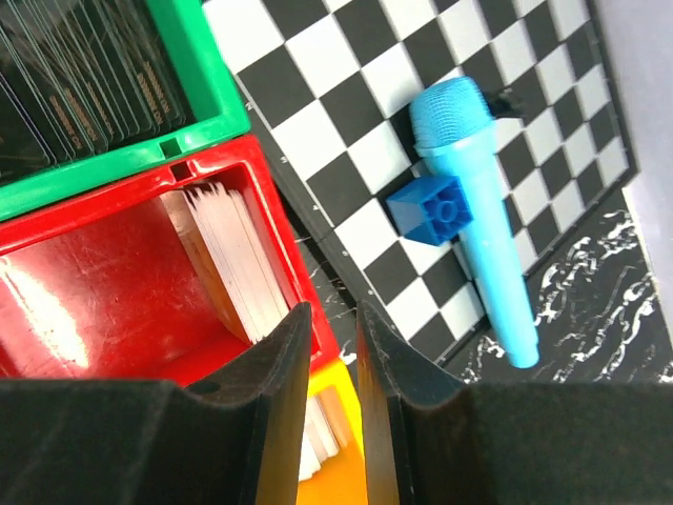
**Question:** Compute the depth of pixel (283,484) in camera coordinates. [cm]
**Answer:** Depth: 8.4 cm.

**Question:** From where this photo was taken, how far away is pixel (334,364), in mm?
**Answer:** Around 217 mm.

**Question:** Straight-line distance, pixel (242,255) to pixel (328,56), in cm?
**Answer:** 13.3 cm or so.

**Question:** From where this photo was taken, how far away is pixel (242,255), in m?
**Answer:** The depth is 0.206 m.

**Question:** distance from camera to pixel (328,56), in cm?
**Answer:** Maybe 24.6 cm.

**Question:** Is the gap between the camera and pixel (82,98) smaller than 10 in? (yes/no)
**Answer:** yes

